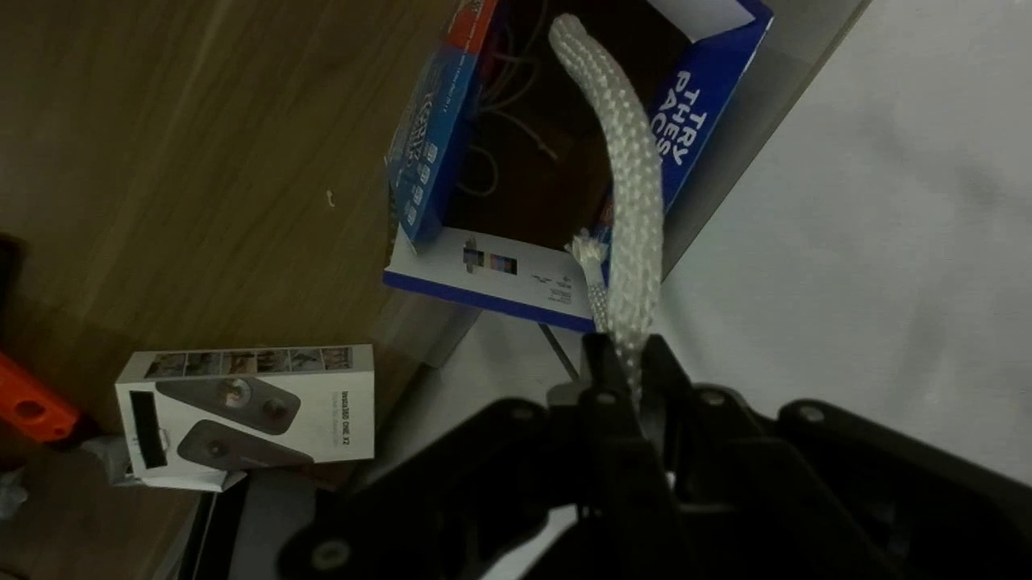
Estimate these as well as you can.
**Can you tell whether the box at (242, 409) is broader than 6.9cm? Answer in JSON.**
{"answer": true}

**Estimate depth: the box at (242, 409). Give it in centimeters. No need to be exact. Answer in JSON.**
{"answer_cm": 58}

